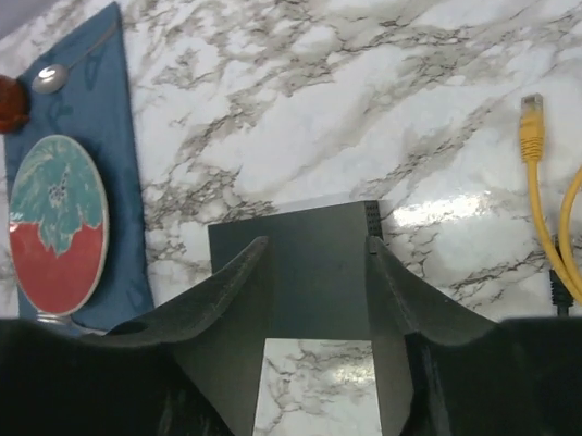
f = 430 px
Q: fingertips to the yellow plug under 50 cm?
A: Yes
